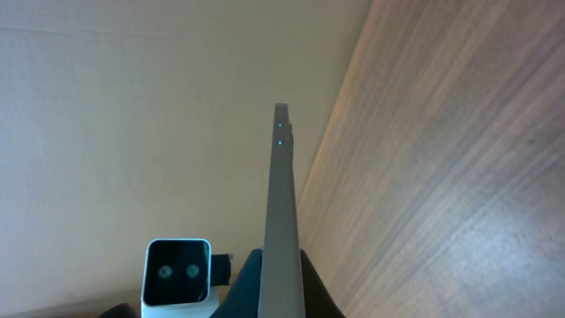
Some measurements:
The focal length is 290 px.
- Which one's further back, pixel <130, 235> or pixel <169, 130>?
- Pixel <130, 235>.
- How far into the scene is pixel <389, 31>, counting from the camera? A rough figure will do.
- 35 cm or so.
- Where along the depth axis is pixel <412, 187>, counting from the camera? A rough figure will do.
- Around 33 cm.
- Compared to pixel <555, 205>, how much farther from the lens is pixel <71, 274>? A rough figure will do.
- The gap is 46 cm.
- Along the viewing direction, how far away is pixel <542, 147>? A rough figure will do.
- 20 cm from the camera.
